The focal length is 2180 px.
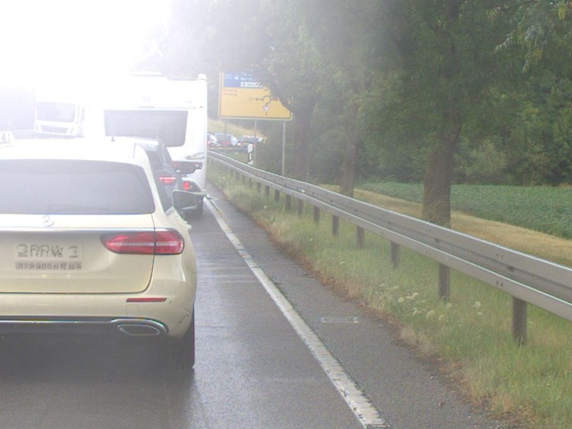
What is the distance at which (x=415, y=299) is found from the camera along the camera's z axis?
17.8m

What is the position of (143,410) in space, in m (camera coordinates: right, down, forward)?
(-0.82, 1.11, 12.51)

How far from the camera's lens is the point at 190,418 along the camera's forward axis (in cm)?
1302

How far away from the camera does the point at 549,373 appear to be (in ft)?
43.8

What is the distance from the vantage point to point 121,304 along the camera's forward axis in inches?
506

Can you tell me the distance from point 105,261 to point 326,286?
903 cm

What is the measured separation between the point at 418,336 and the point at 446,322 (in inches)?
9.3

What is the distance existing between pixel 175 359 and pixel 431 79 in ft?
94.0

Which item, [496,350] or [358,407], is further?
[496,350]

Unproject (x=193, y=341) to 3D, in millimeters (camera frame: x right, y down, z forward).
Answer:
(-555, 756, 13098)

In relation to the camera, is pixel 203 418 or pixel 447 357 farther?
pixel 447 357

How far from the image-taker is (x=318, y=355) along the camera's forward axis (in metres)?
15.2

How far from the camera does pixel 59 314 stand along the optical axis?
12.8m

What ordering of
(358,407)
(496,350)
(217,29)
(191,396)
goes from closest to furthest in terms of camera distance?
(358,407) < (191,396) < (496,350) < (217,29)

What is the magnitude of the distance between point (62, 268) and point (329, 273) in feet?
36.5

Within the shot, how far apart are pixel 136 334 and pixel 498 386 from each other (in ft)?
7.01

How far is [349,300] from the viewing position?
2010 cm

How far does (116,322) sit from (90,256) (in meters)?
0.43

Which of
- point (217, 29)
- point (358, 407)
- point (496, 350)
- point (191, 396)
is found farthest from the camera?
point (217, 29)

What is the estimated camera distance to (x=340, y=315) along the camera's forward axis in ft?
60.3

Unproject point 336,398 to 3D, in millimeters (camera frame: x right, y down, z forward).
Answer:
(290, 1047, 12588)

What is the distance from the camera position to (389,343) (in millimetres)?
15924
